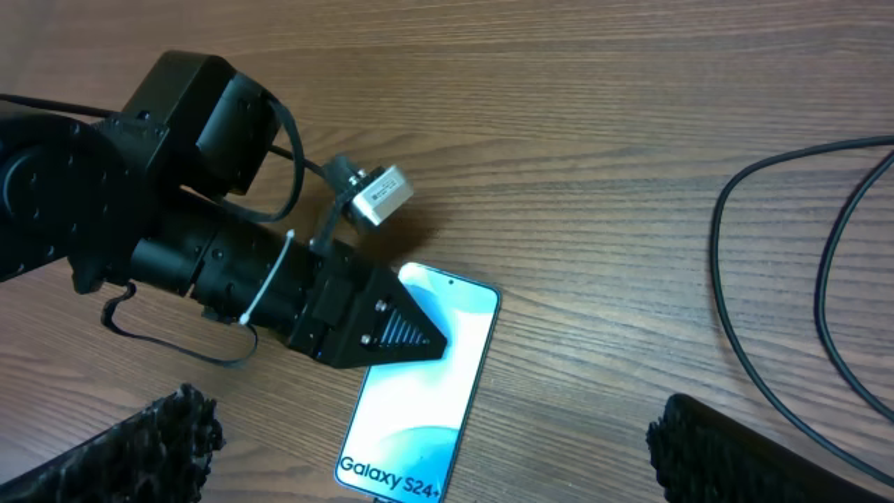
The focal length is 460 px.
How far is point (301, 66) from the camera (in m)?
0.465
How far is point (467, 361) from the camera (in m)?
0.315
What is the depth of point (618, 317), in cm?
30.1
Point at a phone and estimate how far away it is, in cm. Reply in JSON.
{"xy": [414, 400], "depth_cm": 32.1}
